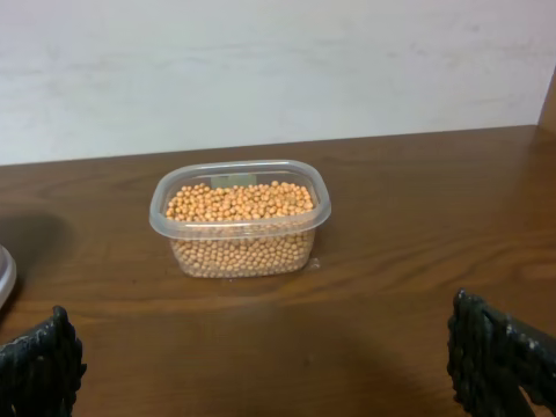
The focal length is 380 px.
How far is point <426, 255> from where the picture was taken? Roughly is fine.
About 38 centimeters from the camera.

How far is point <38, 382> from me, looking through this camera? Roughly is fine.
Depth: 8 centimeters.

Which lies at a shorter distance from the camera: point <445, 139> or point <484, 277>?
Point <484, 277> is nearer the lens.

What's the z-distance of point <221, 308> from the camera? Roughly is fine.
Somewhere near 32 centimeters.

How far away from the viewer does point <264, 352> sit? Roughly is fine.
28 centimeters, roughly.

What's the distance to point <540, 75> from the camera position? Roughly is fine.
Approximately 62 centimeters.

What's the spatial distance between point <221, 308> and point <426, 255>? Roughly is fine.
Around 20 centimeters.

